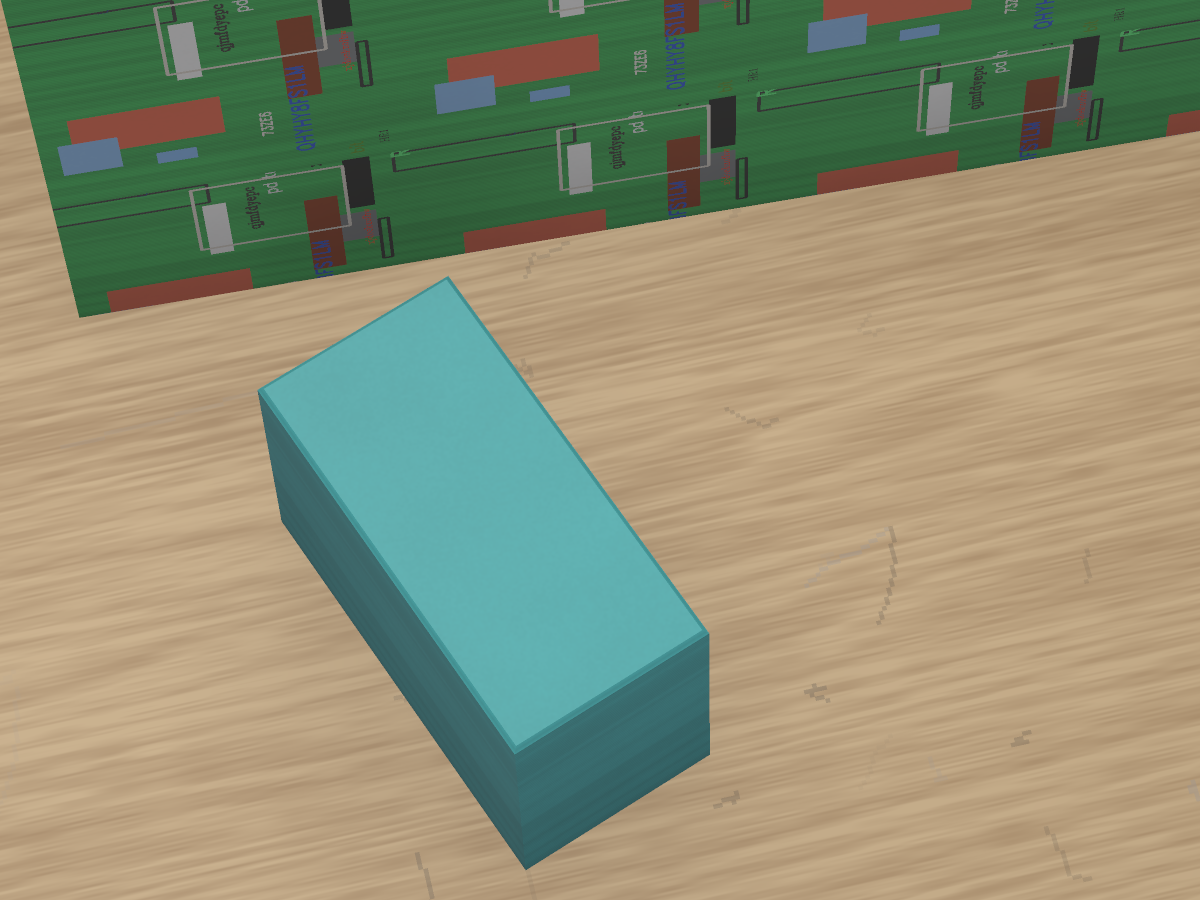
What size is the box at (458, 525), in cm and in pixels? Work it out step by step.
Real size ≈ 9.1 cm
Edges: (333, 345), (646, 793)
Size in the image = √((646 − 333)² + (793 − 345)²) = 547 px
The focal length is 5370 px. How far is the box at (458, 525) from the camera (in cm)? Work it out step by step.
Distance = focal length × real size / size in the image = 5370 × 9.1 / 547 = 89.3 cm
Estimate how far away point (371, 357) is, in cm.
85.6
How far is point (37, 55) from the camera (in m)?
0.83
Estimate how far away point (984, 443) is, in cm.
90.6
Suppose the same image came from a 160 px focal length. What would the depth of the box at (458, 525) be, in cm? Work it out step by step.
Distance = focal length × real size / size in the image = 160 × 9.1 / 547 = 2.7 cm
